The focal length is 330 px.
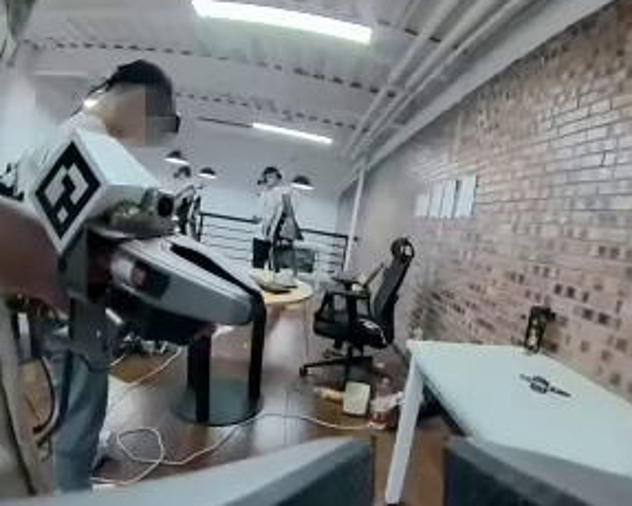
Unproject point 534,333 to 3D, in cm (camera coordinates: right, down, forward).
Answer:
(83.6, 31.2, 108.0)

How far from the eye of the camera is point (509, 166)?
5.112 ft

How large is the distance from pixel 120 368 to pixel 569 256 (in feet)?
8.559

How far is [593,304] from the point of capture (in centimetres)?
87.7

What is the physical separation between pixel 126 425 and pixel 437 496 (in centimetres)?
153.8

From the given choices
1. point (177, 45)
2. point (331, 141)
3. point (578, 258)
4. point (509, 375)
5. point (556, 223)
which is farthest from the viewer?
point (331, 141)

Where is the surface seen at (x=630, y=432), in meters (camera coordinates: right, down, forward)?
(0.740, 0.441, 0.501)

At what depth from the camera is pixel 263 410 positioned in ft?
6.109

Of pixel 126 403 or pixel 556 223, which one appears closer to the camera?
pixel 556 223

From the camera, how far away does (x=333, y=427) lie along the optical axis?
1743 millimetres

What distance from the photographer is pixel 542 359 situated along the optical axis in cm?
101.3

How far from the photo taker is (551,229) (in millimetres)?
1166

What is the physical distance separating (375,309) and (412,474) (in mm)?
1151

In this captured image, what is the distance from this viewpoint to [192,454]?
140.1cm

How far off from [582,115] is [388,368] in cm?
228.6

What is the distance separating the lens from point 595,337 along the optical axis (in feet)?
2.762

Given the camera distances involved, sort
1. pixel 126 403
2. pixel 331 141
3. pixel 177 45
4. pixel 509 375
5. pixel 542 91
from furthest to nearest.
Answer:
pixel 331 141
pixel 177 45
pixel 126 403
pixel 542 91
pixel 509 375

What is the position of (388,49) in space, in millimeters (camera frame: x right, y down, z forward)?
(609, -1985, 2932)

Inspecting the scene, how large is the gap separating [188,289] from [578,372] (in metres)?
1.253

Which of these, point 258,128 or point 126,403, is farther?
point 258,128

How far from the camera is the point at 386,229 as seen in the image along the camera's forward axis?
4.066 metres

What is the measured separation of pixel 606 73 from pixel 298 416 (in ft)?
7.500

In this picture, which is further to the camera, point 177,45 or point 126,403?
point 177,45
